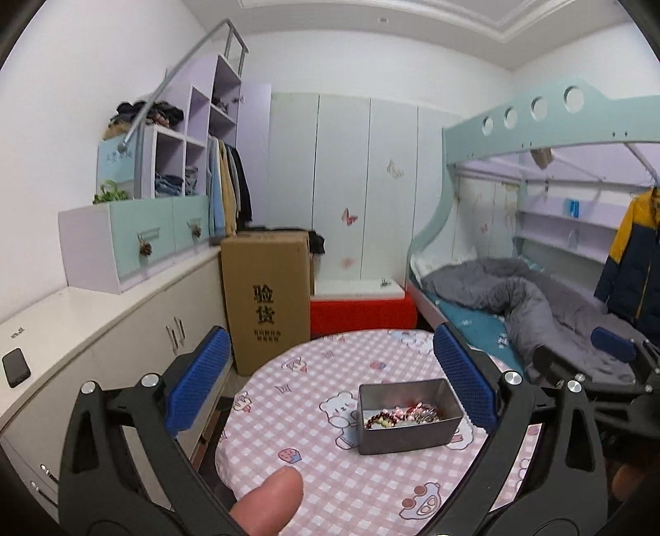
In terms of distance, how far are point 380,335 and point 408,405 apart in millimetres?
251

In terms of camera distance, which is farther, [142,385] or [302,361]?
[302,361]

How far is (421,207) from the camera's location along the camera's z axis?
191.9cm

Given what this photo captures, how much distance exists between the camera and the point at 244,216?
163.3 centimetres

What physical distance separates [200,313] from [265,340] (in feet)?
1.457

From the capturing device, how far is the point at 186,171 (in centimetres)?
109.7

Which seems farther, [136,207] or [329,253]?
[329,253]

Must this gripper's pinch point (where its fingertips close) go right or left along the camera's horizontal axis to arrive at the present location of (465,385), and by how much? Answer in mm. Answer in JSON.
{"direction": "right", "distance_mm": 52}

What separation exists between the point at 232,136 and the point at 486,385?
1971 mm

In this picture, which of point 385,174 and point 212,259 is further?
point 385,174

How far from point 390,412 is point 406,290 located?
5.611 feet

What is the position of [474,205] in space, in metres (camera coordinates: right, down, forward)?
(1.226, -0.426, 1.923)

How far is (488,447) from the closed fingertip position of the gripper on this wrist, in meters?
0.099

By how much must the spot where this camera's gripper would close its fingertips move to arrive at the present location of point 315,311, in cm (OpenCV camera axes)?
(-10.9, 33.8, 152.7)

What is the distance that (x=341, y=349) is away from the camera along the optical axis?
555 mm

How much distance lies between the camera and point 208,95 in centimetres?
111.5

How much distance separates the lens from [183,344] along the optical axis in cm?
82.1

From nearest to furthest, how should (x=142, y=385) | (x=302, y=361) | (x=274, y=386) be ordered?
(x=142, y=385) → (x=274, y=386) → (x=302, y=361)

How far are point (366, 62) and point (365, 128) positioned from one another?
62.1 cm

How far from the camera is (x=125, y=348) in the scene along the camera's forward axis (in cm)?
48.8

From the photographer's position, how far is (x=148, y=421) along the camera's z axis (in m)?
0.047

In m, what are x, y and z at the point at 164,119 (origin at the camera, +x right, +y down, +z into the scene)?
(-0.721, -0.580, 0.807)

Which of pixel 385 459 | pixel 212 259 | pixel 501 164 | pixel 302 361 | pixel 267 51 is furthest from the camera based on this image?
pixel 267 51

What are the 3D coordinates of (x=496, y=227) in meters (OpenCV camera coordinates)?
(1.496, -0.245, 1.973)

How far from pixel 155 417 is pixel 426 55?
2575 millimetres

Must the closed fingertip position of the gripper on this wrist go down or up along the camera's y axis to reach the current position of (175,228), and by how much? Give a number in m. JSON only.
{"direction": "up", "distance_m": 0.148}

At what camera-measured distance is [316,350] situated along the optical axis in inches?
21.49
